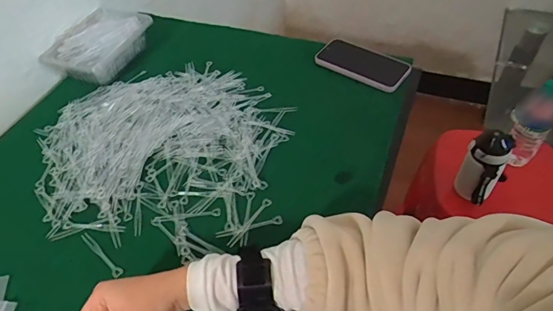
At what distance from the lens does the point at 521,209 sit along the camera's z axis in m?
1.324

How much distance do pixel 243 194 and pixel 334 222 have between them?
0.540 feet

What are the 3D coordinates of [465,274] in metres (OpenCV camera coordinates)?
(0.141, 0.089, 0.304)

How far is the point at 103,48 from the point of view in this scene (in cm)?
70.1

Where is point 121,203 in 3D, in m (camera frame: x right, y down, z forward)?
(-0.213, 0.066, 0.561)

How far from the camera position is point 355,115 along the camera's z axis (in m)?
0.659

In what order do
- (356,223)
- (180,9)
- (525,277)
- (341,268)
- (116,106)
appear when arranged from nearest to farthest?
(525,277)
(341,268)
(356,223)
(116,106)
(180,9)

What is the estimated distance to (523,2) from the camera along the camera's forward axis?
4.359ft

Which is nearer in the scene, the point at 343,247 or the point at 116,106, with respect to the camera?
the point at 343,247

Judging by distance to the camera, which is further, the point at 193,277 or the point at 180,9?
the point at 180,9

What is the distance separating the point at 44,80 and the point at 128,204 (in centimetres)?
34.0

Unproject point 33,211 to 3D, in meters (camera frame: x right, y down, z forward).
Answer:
(-0.336, 0.077, 0.561)

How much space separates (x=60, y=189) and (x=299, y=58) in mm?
433

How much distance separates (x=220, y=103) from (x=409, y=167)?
0.992 m

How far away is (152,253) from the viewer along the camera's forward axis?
1.672ft

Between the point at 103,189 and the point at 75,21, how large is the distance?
374 mm

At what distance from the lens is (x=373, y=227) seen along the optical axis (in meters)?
0.415

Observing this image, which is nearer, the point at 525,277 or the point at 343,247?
the point at 525,277

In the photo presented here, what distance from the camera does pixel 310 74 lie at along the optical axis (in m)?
0.697

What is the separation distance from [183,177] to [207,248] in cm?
12.3

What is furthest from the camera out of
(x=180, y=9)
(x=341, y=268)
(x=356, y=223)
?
(x=180, y=9)

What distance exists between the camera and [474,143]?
31.28 inches

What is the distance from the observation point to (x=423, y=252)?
345 mm
